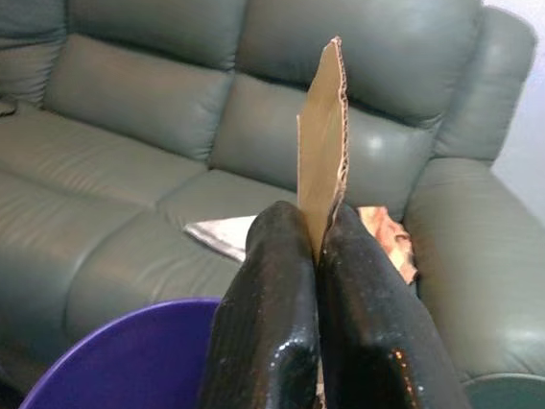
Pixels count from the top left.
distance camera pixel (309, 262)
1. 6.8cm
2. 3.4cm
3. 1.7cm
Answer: 1. 6.8cm
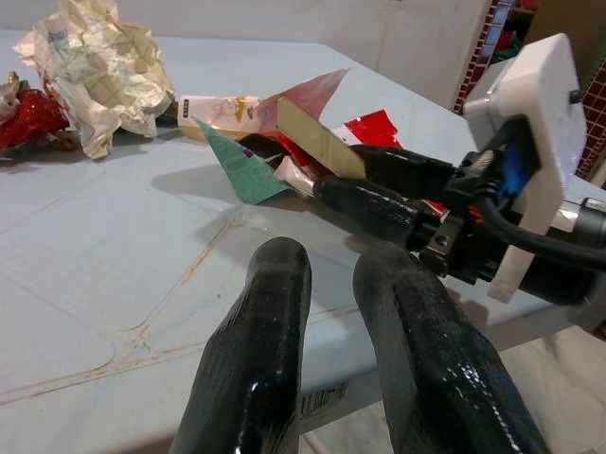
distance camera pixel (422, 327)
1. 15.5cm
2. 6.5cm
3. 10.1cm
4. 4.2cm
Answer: 2. 6.5cm
